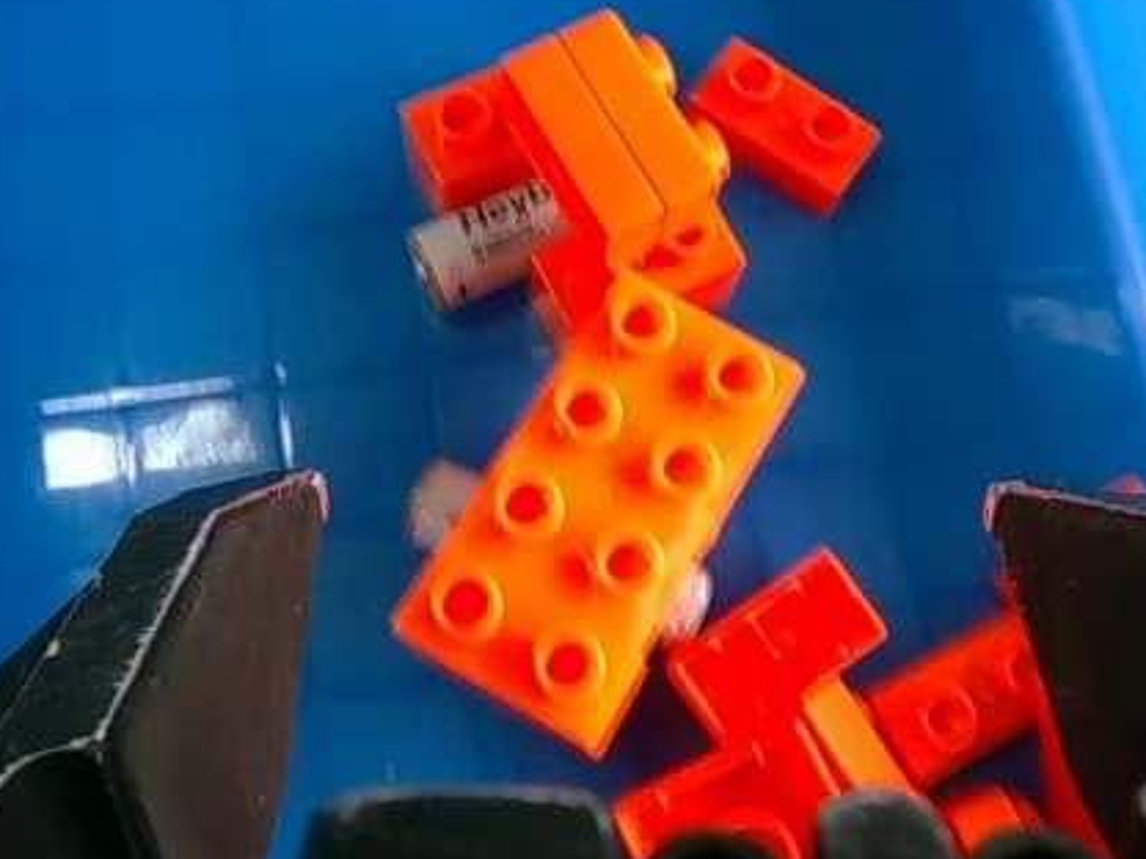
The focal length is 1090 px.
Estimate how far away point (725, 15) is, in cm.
20.4
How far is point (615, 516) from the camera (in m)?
0.146
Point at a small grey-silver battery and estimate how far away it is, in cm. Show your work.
Pixel: (472, 251)
Opposite edges: (473, 205), (506, 284)
Span in pixels = √((506 − 473)² + (284 − 205)²) = 86 px
Physical span ≈ 1.4 cm
Distance from the camera = focal length × physical span ÷ span in pixels = 1090 × 1.4 ÷ 86 = 17.7 cm
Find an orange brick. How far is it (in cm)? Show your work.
Pixel: (612, 485)
Opposite edges: (493, 693), (706, 314)
Span in pixels = √((706 − 493)² + (693 − 314)²) = 435 px
Physical span ≈ 6.1 cm
Distance from the camera = focal length × physical span ÷ span in pixels = 1090 × 6.1 ÷ 435 = 15.3 cm
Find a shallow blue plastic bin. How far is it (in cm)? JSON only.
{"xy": [67, 199], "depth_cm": 18.4}
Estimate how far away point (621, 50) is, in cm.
16.2
